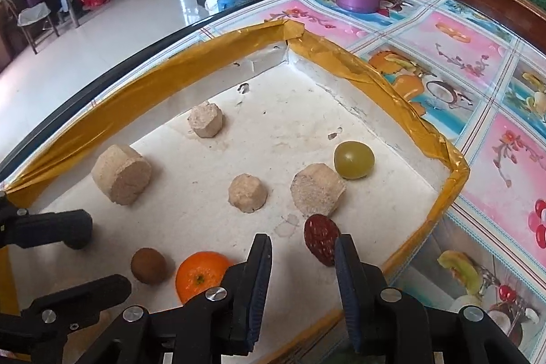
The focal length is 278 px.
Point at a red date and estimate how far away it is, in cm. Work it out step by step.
Location: (322, 238)
Endpoints: (316, 258), (325, 215)
Span in pixels = √((325 − 316)² + (258 − 215)²) = 44 px
Physical span ≈ 2.3 cm
Distance from the camera = focal length × physical span ÷ span in pixels = 278 × 2.3 ÷ 44 = 14.5 cm
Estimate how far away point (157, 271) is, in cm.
13.2
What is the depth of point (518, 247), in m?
0.150
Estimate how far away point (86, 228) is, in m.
0.143
